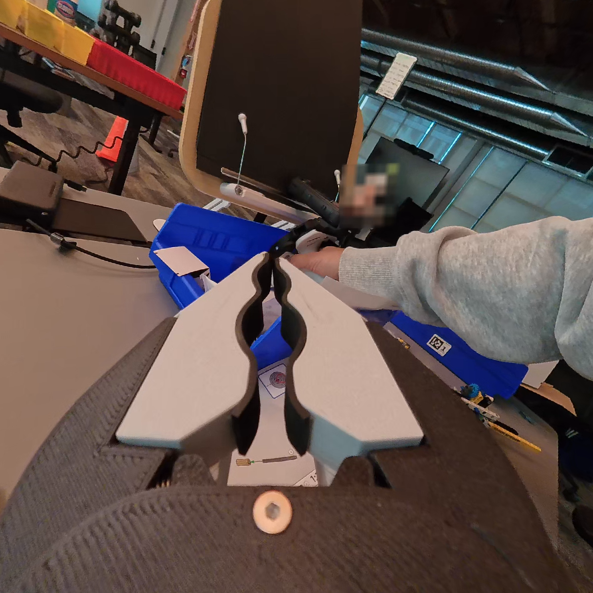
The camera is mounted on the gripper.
The scene depth at the spot at pixel (182,192) is 307.5 cm.
The distance of the spot at pixel (579,135) from the spot at pixel (505,54) is about 143.7 cm.
From where the picture was taken, the spot at pixel (579,135) is about 442.9 cm away.
